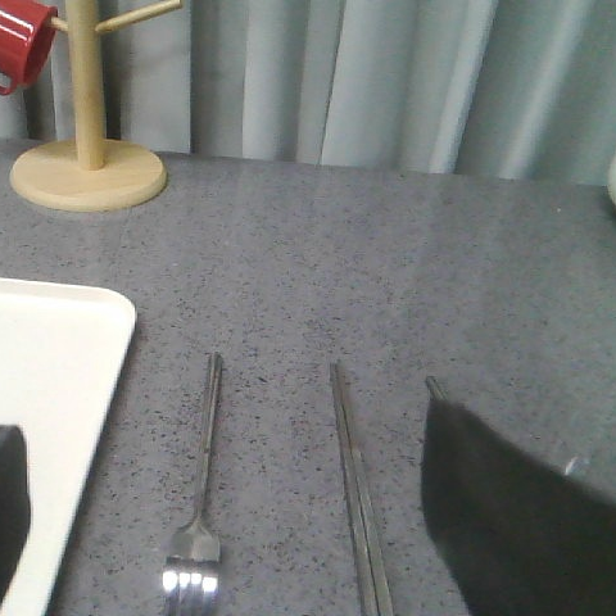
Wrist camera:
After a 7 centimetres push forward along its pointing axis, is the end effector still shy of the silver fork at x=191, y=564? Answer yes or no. yes
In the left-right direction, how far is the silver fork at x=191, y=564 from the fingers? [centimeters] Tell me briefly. Approximately 1.6 centimetres to the left.
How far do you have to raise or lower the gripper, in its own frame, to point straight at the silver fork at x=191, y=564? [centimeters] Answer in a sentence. It's 15.1 centimetres down.
